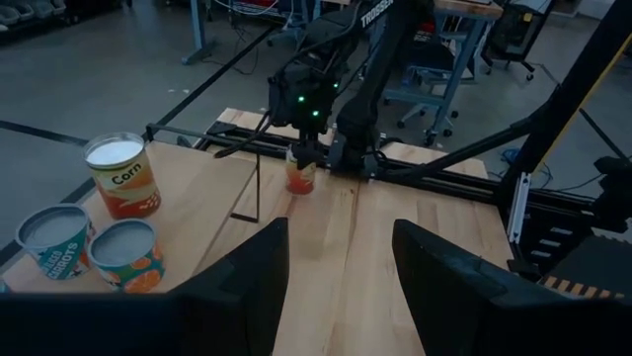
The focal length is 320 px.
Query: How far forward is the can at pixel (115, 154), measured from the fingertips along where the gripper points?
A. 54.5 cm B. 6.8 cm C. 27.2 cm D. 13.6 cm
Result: C
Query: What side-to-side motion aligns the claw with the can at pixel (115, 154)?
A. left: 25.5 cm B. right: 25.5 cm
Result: A
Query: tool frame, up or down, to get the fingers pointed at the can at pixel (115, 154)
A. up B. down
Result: B
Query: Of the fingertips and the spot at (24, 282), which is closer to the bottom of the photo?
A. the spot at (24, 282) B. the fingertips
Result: A
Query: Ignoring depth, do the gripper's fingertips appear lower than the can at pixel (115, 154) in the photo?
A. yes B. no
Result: A
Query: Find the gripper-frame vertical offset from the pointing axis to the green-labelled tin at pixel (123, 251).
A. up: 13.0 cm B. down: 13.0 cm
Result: B
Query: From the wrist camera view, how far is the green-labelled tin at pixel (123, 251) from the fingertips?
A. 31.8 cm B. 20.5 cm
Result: A
